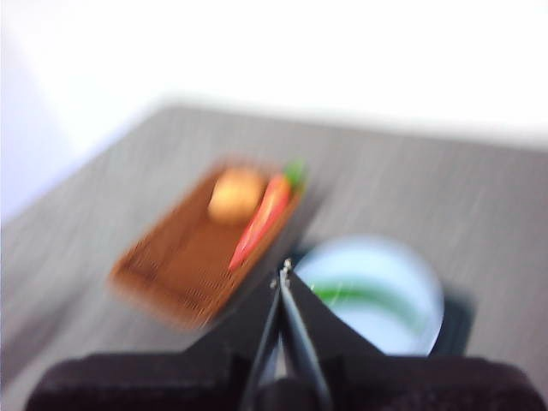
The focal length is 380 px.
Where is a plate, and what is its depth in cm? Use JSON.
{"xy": [377, 261], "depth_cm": 55.6}
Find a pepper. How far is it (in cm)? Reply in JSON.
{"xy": [364, 296], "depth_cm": 51.9}
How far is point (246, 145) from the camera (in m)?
0.847
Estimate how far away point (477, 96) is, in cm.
69.4
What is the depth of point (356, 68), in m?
0.765
